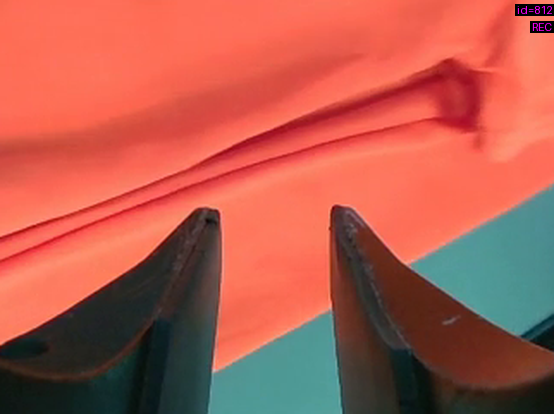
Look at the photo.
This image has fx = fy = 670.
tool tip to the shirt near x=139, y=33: 0.096 m
